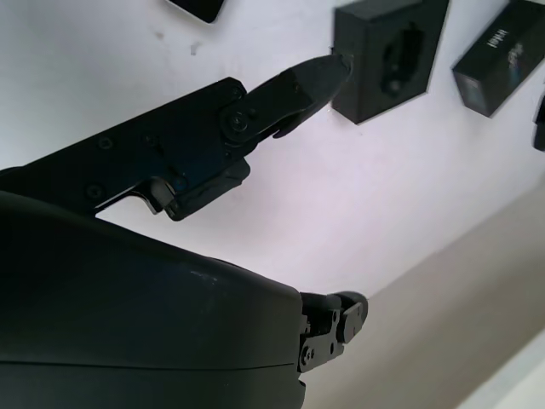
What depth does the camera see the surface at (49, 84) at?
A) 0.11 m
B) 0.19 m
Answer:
B
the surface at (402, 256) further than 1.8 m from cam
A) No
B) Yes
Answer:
A
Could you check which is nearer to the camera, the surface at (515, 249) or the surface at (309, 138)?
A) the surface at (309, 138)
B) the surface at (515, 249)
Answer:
A
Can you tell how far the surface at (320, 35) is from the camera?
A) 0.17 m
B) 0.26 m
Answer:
B
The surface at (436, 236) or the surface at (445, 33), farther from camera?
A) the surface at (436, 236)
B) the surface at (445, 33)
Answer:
A
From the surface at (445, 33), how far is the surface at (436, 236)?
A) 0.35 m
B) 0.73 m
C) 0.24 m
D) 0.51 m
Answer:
D
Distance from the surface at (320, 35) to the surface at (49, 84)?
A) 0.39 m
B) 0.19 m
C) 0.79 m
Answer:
B
